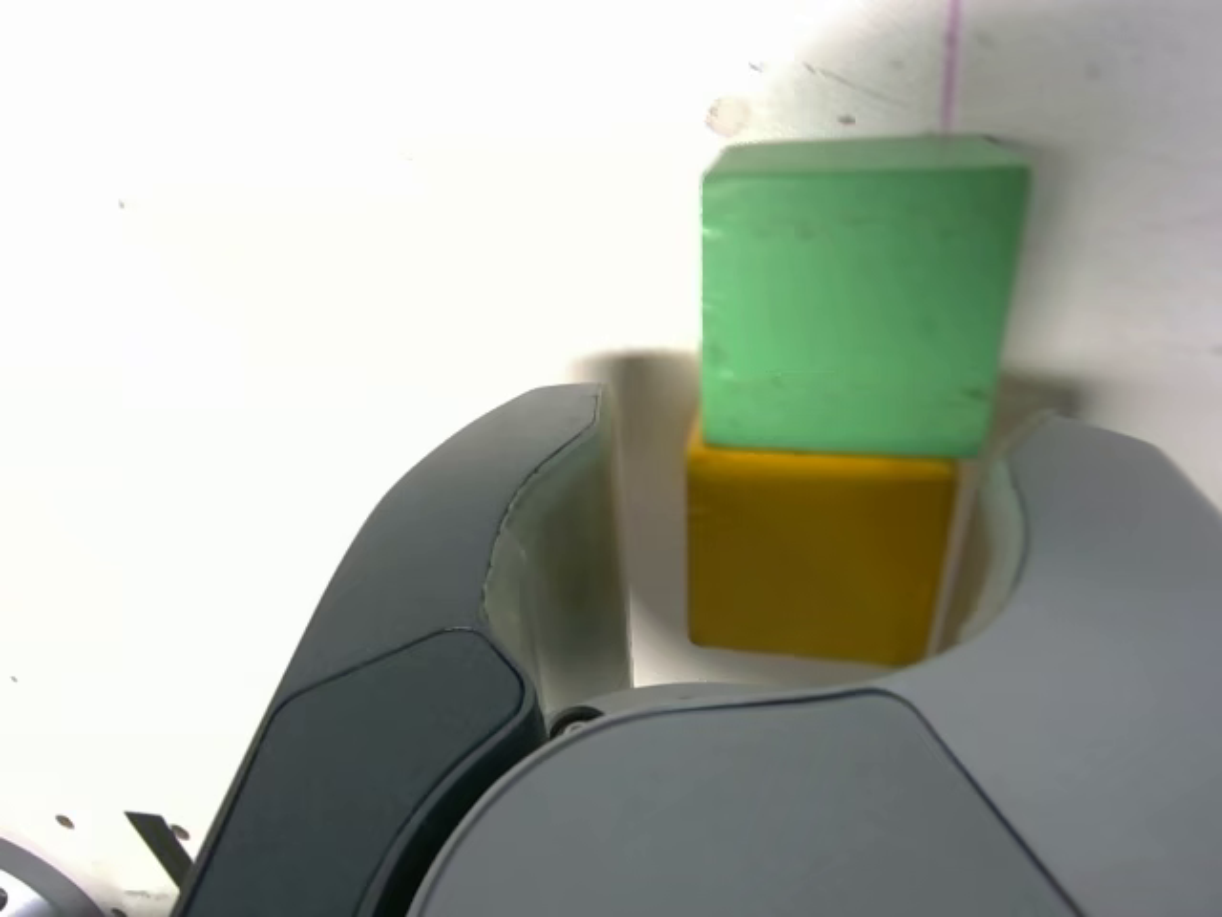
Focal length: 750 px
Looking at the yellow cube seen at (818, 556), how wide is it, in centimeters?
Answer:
3.9
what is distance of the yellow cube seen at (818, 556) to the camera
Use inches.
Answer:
4.6
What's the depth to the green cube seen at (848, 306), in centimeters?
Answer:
10.4
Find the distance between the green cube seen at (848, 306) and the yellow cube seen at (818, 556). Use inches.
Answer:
1.5
